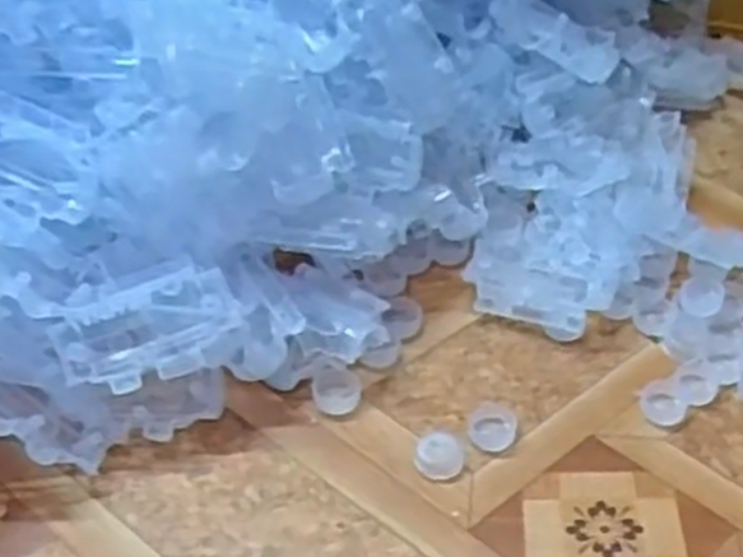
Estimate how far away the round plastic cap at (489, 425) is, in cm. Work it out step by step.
Edges: (492, 403), (492, 454)
Physical size ≈ 2.2 cm
Apparent size = 454 - 403 = 51 px
Focal length ≈ 990 px
Depth = focal length × physical size / apparent size = 990 × 2.2 / 51 = 42.7 cm
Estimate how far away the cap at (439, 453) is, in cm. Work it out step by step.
Edges: (413, 458), (466, 458)
Physical size ≈ 2.2 cm
Apparent size = 466 - 413 = 53 px
Depth = focal length × physical size / apparent size = 990 × 2.2 / 53 = 41.1 cm
